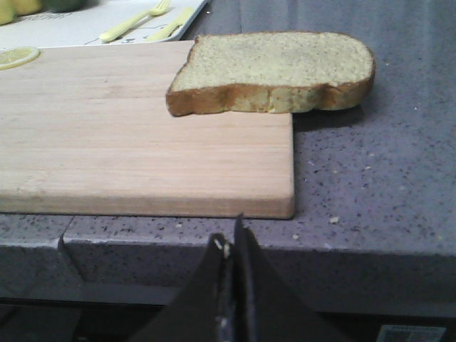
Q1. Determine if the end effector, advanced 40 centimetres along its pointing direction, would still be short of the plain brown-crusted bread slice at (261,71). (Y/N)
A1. N

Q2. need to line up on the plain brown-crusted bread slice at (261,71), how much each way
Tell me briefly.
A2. I'd say 2.1 centimetres right and 4.4 centimetres up.

